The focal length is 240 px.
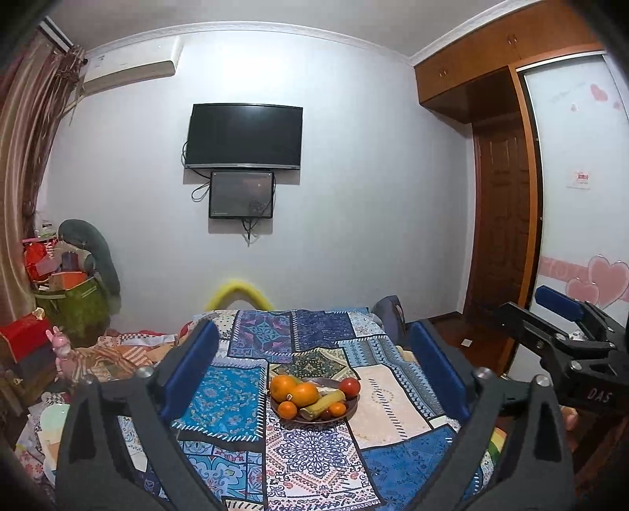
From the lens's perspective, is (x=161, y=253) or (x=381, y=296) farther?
(x=381, y=296)

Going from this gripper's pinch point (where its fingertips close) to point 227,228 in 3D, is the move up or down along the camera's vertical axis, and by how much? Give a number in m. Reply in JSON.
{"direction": "up", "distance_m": 0.193}

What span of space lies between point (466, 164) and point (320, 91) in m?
1.571

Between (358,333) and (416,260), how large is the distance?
1328 millimetres

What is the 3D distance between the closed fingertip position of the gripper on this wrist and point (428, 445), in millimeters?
443

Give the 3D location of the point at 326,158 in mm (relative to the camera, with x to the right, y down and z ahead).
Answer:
(70, -648, 1551)

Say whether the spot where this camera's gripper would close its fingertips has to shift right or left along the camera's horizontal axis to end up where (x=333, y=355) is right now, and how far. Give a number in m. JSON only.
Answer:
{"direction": "right", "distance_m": 0.056}

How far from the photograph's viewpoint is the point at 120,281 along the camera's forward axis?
1249mm

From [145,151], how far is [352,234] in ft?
5.122

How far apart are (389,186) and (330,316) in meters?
1.229

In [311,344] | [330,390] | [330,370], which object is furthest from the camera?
[311,344]

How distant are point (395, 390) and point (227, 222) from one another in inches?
51.54

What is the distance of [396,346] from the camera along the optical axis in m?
0.731

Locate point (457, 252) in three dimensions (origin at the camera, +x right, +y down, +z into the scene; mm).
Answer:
(1366, -12, 2051)

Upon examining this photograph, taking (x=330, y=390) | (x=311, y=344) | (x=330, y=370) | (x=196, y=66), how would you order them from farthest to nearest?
1. (x=196, y=66)
2. (x=311, y=344)
3. (x=330, y=370)
4. (x=330, y=390)

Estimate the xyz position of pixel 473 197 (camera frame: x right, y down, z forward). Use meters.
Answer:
(1.546, -0.547, 1.956)

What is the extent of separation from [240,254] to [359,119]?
1.285 m

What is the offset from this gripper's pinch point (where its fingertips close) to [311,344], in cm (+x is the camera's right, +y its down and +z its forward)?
(-1.4, 25.6, 60.9)

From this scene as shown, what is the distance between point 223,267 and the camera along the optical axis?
1.471 m

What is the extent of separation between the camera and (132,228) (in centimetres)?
124.4

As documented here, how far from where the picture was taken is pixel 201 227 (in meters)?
1.393

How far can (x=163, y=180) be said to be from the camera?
4.165 ft

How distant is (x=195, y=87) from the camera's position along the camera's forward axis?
121.0 centimetres

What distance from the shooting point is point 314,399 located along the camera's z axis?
16.52 inches

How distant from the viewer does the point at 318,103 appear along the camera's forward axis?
4.825ft

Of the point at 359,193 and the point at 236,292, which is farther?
the point at 359,193

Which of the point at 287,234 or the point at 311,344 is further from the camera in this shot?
the point at 287,234
